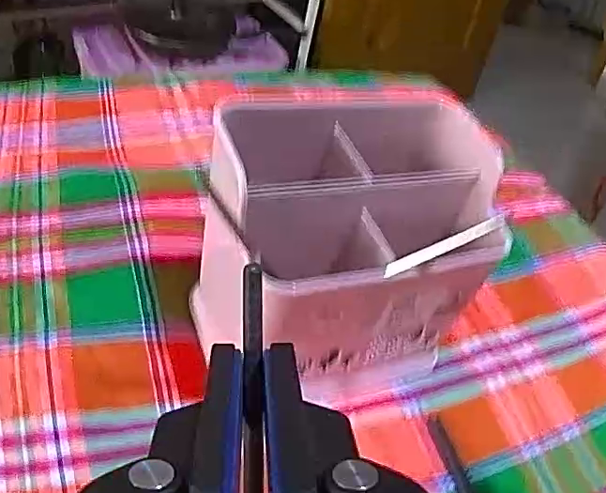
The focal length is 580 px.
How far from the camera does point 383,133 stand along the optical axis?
0.326 m

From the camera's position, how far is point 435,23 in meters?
1.852

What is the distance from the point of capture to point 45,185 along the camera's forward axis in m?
0.399

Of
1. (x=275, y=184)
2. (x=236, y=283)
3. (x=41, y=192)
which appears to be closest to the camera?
(x=236, y=283)

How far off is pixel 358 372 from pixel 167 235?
0.513 ft

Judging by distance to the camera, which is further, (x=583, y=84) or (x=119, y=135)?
(x=583, y=84)

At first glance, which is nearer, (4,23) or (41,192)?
(41,192)

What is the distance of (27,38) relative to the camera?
4.712ft

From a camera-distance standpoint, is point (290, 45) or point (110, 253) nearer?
point (110, 253)

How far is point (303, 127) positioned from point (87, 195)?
184 mm

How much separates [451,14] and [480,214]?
5.879 ft

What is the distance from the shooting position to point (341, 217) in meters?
0.291

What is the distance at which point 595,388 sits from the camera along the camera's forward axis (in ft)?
1.225

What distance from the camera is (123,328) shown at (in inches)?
12.93

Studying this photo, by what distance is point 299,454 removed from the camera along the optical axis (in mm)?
88

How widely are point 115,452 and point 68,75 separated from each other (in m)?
1.472

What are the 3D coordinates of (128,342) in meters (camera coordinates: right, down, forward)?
(-0.101, 0.057, 0.323)

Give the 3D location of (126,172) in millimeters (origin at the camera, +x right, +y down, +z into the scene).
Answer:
(-136, -56, 427)

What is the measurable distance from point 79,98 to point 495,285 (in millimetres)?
410

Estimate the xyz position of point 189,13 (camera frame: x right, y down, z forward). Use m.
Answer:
(-0.287, -0.600, 1.385)

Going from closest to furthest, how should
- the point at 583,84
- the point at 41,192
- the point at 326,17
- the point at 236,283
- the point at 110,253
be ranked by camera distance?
1. the point at 236,283
2. the point at 110,253
3. the point at 41,192
4. the point at 326,17
5. the point at 583,84

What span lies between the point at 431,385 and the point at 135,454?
185 mm

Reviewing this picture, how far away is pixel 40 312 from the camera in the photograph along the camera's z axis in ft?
1.054
